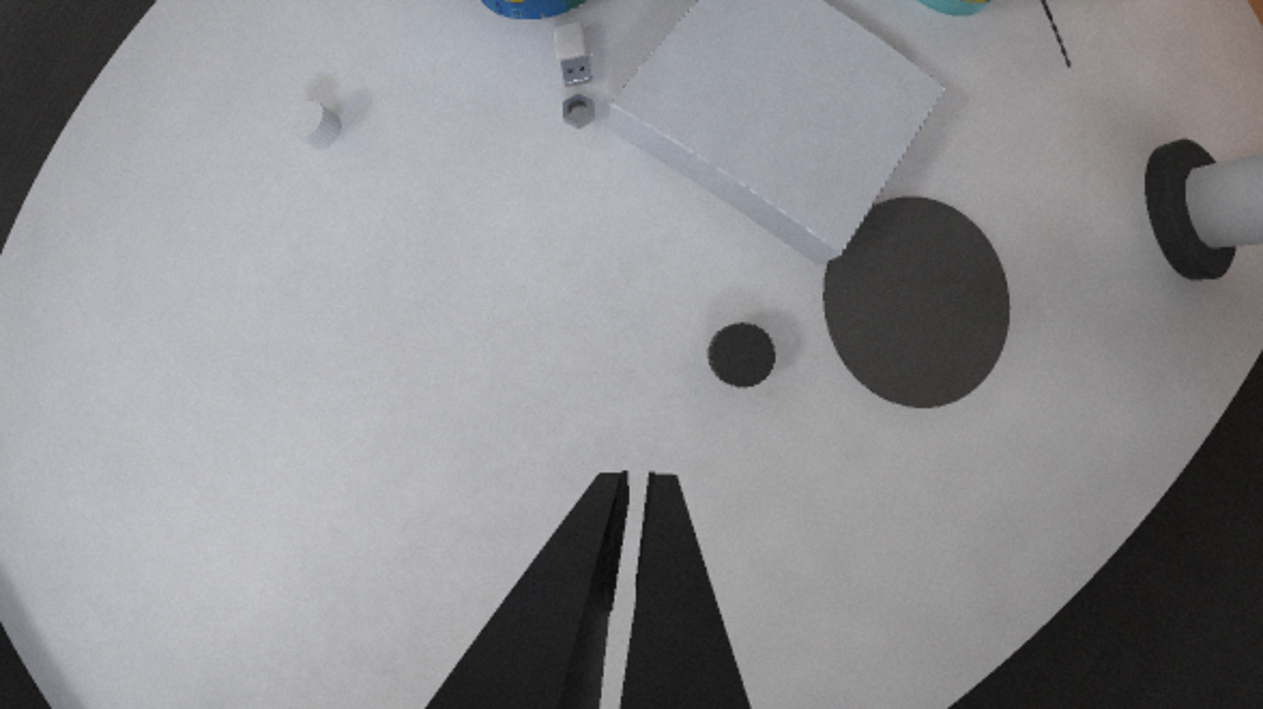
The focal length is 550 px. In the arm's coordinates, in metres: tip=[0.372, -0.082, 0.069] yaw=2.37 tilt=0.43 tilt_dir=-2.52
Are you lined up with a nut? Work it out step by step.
Nut: at (578, 119)
Where the gripper would land: (644, 410)
Offset right in the image ≈ -0.031 m
Offset up in the image ≈ 0.123 m
Image right, in the arm's axes = (cos(yaw), sin(yaw)) = (cos(2.37), sin(2.37)) = (-0.717, 0.697)
Image up, in the arm's axes = (-sin(yaw), cos(yaw)) = (-0.697, -0.717)
Move = offset right * image right + offset up * image up = -0.031 * (-0.717, 0.697) + 0.123 * (-0.697, -0.717) = (-0.064, -0.110) m
New position = tip + move = (0.372, -0.082) + (-0.064, -0.110) = (0.308, -0.192) m
Distance to move = sqrt((-0.064)^2 + (-0.110)^2) = 0.127 m
Lined up (within 0.02 m)? 0.127 >= 0.02, so no
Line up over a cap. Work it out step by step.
Cap: at (742, 355)
Where the gripper would land: (644, 410)
Offset right in the image ≈ 0.038 m
Offset up in the image ≈ 0.024 m
Image right, in the arm's axes = (cos(yaw), sin(yaw)) = (cos(2.37), sin(2.37)) = (-0.717, 0.697)
Image up, in the arm's axes = (-sin(yaw), cos(yaw)) = (-0.697, -0.717)
Move = offset right * image right + offset up * image up = 0.038 * (-0.717, 0.697) + 0.024 * (-0.697, -0.717) = (-0.044, 0.009) m
New position = tip + move = (0.372, -0.082) + (-0.044, 0.009) = (0.328, -0.073) m
Distance to move = sqrt((-0.044)^2 + 0.009^2) = 0.045 m
Already lined up (within 0.02 m)? 0.045 >= 0.02, so no
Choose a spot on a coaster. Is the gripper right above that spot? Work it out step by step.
Coaster: at (918, 304)
Where the gripper would land: (644, 410)
Offset right in the image ≈ 0.120 m
Offset up in the image ≈ 0.051 m
Image right, in the arm's axes = (cos(yaw), sin(yaw)) = (cos(2.37), sin(2.37)) = (-0.717, 0.697)
Image up, in the arm's axes = (-sin(yaw), cos(yaw)) = (-0.697, -0.717)
Move = offset right * image right + offset up * image up = 0.120 * (-0.717, 0.697) + 0.051 * (-0.697, -0.717) = (-0.122, 0.047) m
New position = tip + move = (0.372, -0.082) + (-0.122, 0.047) = (0.250, -0.035) m
Distance to move = sqrt((-0.122)^2 + 0.047^2) = 0.131 m
Lined up (within 0.02 m)? 0.131 >= 0.02, so no
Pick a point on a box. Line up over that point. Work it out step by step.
Box: at (778, 108)
Where the gripper would land: (644, 410)
Offset right in the image ≈ 0.048 m
Offset up in the image ≈ 0.120 m
Image right, in the arm's axes = (cos(yaw), sin(yaw)) = (cos(2.37), sin(2.37)) = (-0.717, 0.697)
Image up, in the arm's axes = (-sin(yaw), cos(yaw)) = (-0.697, -0.717)
Move = offset right * image right + offset up * image up = 0.048 * (-0.717, 0.697) + 0.120 * (-0.697, -0.717) = (-0.118, -0.053) m
New position = tip + move = (0.372, -0.082) + (-0.118, -0.053) = (0.254, -0.135) m
Distance to move = sqrt((-0.118)^2 + (-0.053)^2) = 0.129 m
Already lined up (within 0.02 m)? 0.129 >= 0.02, so no
